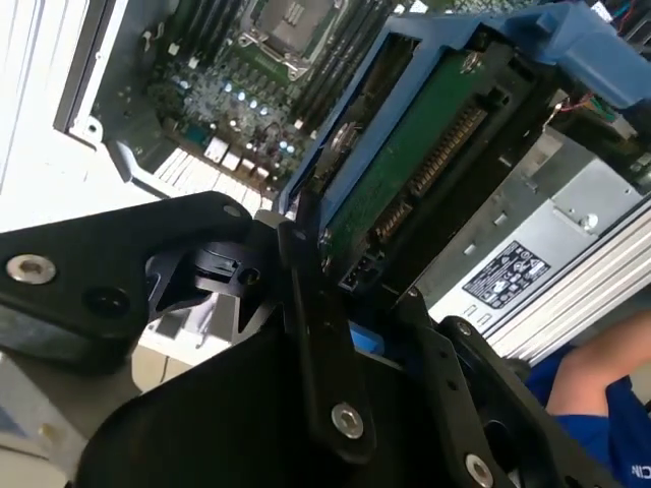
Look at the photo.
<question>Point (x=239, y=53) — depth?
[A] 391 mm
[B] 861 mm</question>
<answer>[A] 391 mm</answer>
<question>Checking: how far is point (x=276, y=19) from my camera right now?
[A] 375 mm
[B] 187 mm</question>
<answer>[A] 375 mm</answer>
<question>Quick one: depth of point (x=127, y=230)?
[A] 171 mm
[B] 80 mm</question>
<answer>[B] 80 mm</answer>
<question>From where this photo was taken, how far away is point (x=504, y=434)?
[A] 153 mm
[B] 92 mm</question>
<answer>[B] 92 mm</answer>
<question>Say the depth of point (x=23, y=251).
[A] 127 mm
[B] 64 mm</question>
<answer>[B] 64 mm</answer>
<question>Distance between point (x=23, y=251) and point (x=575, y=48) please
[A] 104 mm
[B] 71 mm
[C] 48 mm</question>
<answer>[A] 104 mm</answer>
